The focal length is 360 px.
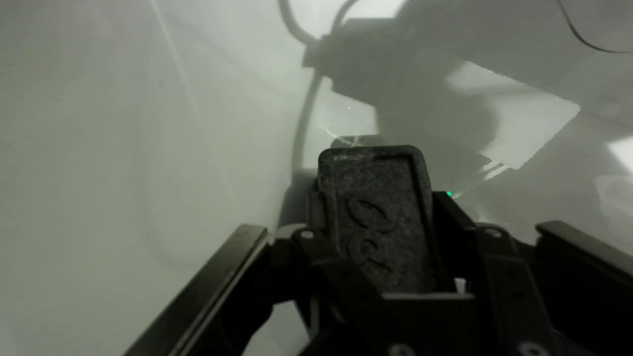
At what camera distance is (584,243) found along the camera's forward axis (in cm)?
11.9

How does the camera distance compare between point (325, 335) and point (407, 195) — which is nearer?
point (325, 335)

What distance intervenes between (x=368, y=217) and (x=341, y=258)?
2.01 inches

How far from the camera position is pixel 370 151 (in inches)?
6.63

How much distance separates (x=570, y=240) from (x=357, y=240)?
72 mm

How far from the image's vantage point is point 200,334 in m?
0.08

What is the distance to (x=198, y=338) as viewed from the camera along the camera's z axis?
7.9 centimetres

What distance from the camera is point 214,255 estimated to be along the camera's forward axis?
4.28 inches

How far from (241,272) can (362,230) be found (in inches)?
2.43

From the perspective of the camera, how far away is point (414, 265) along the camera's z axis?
140 millimetres

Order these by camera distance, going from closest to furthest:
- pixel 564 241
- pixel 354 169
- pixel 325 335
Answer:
pixel 325 335 → pixel 564 241 → pixel 354 169

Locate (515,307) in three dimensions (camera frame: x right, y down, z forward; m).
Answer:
(0.045, 0.029, 0.083)

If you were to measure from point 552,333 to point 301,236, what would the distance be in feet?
0.24

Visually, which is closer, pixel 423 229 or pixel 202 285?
pixel 202 285

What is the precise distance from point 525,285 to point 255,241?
7.7 centimetres

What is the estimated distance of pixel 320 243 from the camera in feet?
0.38

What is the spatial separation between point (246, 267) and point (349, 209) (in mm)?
61

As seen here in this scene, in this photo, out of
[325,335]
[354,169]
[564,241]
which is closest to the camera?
[325,335]

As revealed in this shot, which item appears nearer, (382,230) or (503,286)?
(503,286)

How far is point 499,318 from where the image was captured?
7.8cm

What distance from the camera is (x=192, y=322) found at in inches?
3.25

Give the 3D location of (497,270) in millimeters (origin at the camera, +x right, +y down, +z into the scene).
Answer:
(49, 25, 98)

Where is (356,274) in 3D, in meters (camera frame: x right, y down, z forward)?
(0.010, 0.025, 0.095)
